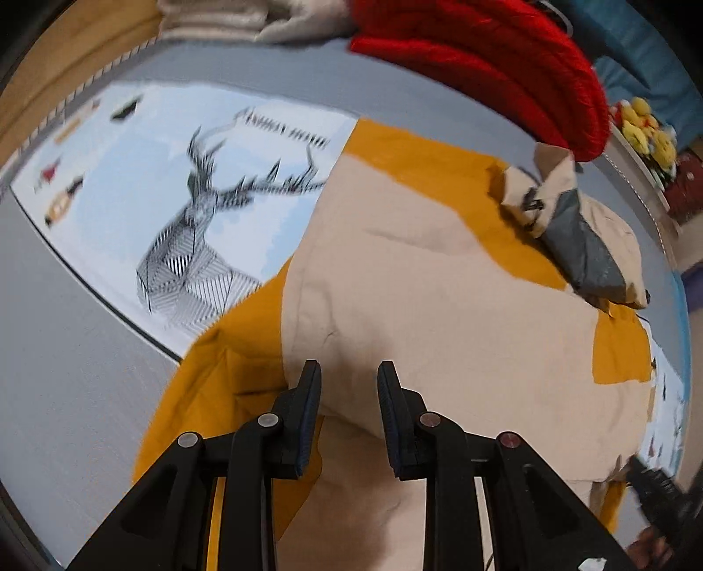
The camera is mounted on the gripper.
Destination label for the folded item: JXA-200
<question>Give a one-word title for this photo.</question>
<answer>Laundry</answer>
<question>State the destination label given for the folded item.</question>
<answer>The destination label is JXA-200.</answer>
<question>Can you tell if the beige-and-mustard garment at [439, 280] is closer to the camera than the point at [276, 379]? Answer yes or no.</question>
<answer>No</answer>
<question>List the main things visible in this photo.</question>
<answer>Cloth, printed mat, black gripper, red padded item, yellow toys</answer>
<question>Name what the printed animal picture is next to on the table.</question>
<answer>A two-tone piece of fabric</answer>
